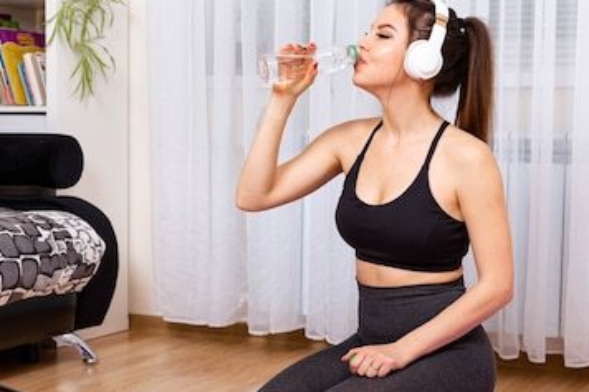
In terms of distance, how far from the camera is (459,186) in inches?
91.1

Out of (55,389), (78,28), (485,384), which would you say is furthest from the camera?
(78,28)

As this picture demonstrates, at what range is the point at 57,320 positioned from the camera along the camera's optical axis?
3.18m

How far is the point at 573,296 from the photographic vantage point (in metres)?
3.11

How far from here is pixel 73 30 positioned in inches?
141

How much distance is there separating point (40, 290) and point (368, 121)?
3.21 ft

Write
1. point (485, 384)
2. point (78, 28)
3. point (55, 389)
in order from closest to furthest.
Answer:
point (485, 384), point (55, 389), point (78, 28)

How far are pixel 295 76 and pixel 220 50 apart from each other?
115 cm

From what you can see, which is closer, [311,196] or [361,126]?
[361,126]

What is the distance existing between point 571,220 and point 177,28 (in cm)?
131

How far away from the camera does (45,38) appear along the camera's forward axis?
380 centimetres

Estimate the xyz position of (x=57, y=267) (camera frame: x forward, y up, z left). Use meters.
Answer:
(3.04, -0.18, 0.60)

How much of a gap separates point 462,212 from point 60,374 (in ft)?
4.37

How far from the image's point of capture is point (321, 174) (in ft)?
8.48

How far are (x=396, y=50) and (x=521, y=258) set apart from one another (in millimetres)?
1027

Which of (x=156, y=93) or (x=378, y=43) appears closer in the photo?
(x=378, y=43)

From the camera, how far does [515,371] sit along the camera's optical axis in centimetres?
329

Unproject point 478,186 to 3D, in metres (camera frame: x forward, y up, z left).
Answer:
(2.29, 0.02, -0.35)

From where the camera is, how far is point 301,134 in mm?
3458

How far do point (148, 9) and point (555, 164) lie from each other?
4.40 ft

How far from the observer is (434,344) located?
7.41ft

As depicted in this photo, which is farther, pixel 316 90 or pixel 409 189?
pixel 316 90

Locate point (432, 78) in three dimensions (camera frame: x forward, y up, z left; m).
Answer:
(2.40, 0.23, -0.27)
